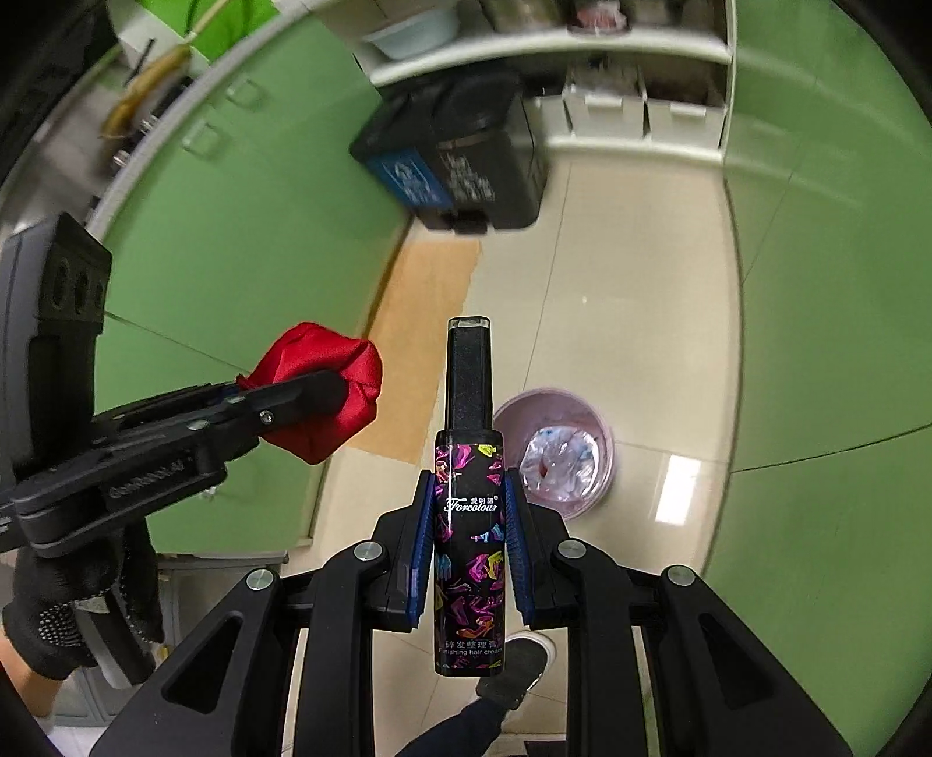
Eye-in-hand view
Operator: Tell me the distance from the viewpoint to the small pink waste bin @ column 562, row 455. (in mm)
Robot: Roughly 647 mm from the viewpoint.
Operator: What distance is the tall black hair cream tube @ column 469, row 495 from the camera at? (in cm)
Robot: 10.7 cm.
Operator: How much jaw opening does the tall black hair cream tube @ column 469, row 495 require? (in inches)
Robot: About 0.9 in across.
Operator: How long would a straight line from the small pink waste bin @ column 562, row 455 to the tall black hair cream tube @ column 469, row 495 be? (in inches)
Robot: Around 22.5 in.
